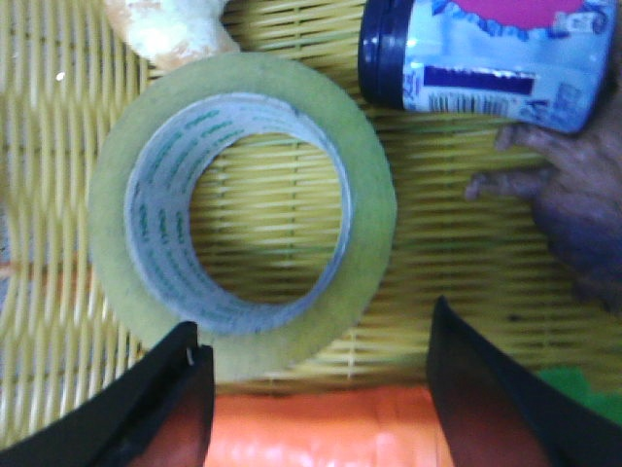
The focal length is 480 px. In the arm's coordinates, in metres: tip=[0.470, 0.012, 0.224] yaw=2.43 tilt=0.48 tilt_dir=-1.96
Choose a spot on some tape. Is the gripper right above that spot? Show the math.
Tape: at (221, 99)
Where the gripper would land: (340, 329)
Offset right in the picture ≈ -0.040 m
Offset up in the picture ≈ 0.082 m
Picture right, in the arm's axes = (cos(yaw), sin(yaw)) = (cos(2.43), sin(2.43)) = (-0.757, 0.653)
Picture up, in the arm's axes = (-sin(yaw), cos(yaw)) = (-0.653, -0.757)
Move = offset right × picture right + offset up × picture up = -0.040 × (-0.757, 0.653) + 0.082 × (-0.653, -0.757) = (-0.023, -0.088) m
Goal = tip + move = (0.470, 0.012) + (-0.023, -0.088) = (0.447, -0.076) m
Length of the move = √((-0.023)² + (-0.088)²) = 0.091 m
Lined up (within 0.02 m)? 0.091 ≥ 0.02, so no
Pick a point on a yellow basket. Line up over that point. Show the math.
Yellow basket: at (70, 77)
Where the gripper would land: (340, 329)
Offset right in the picture ≈ -0.114 m
Offset up in the picture ≈ 0.103 m
Picture right, in the arm's axes = (cos(yaw), sin(yaw)) = (cos(2.43), sin(2.43)) = (-0.757, 0.653)
Picture up, in the arm's axes = (-sin(yaw), cos(yaw)) = (-0.653, -0.757)
Move = offset right × picture right + offset up × picture up = -0.114 × (-0.757, 0.653) + 0.103 × (-0.653, -0.757) = (0.019, -0.152) m
Goal = tip + move = (0.470, 0.012) + (0.019, -0.152) = (0.489, -0.140) m
Length of the move = √(0.019² + (-0.152)²) = 0.153 m
Lined up already (within 0.02 m)? 0.153 ≥ 0.02, so no
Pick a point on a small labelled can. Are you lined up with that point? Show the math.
Small labelled can: at (528, 60)
Where the gripper would land: (340, 329)
Offset right in the picture ≈ 0.063 m
Offset up in the picture ≈ 0.086 m
Picture right, in the arm's axes = (cos(yaw), sin(yaw)) = (cos(2.43), sin(2.43)) = (-0.757, 0.653)
Picture up, in the arm's axes = (-sin(yaw), cos(yaw)) = (-0.653, -0.757)
Move = offset right × picture right + offset up × picture up = 0.063 × (-0.757, 0.653) + 0.086 × (-0.653, -0.757) = (-0.104, -0.024) m
Goal = tip + move = (0.470, 0.012) + (-0.104, -0.024) = (0.366, -0.012) m
Length of the move = √((-0.104)² + (-0.024)²) = 0.107 m
Lined up (within 0.02 m)? 0.107 ≥ 0.02, so no
